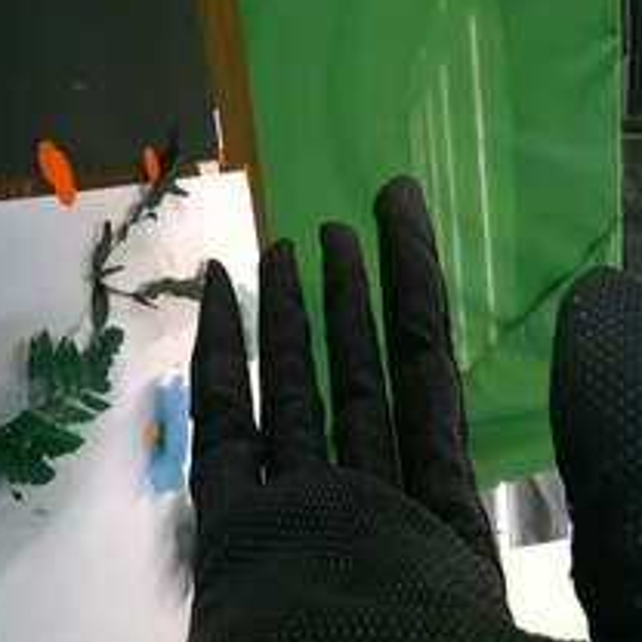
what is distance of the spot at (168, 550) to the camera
~25.3 centimeters
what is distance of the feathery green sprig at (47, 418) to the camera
~17.9 centimeters
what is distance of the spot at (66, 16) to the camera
~21.5 centimeters
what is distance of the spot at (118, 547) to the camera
~21.5 centimeters
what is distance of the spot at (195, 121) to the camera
~35.1 centimeters
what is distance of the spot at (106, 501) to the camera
~21.0 centimeters
